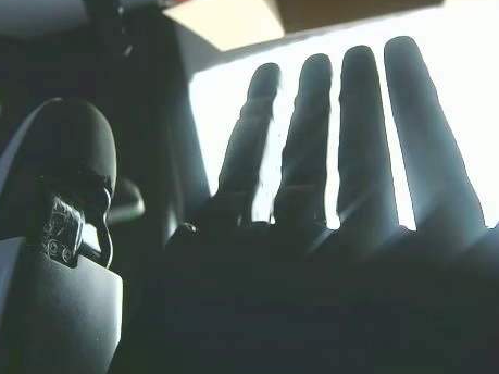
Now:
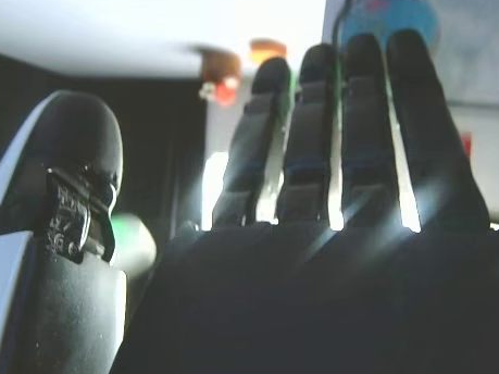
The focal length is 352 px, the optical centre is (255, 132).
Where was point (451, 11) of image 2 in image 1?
out of view
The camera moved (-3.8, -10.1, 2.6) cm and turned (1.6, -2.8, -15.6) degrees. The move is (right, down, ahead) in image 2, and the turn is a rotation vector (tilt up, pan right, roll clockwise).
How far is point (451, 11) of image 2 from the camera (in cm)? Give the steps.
Same point in image 1: out of view, so can't triangulate
Depth ≈ 16.4 cm
